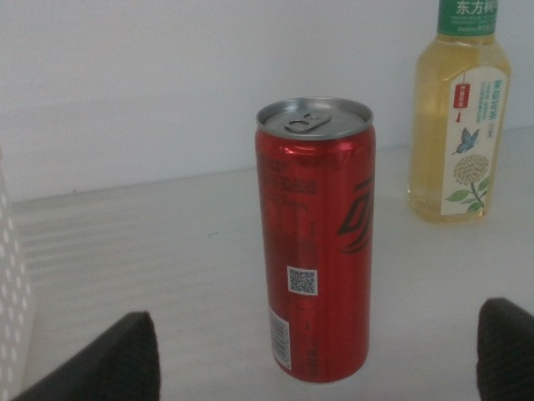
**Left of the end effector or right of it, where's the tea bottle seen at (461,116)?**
Right.

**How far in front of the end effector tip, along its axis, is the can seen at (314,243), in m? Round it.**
0.11m.

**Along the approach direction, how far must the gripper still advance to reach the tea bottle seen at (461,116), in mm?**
285mm.

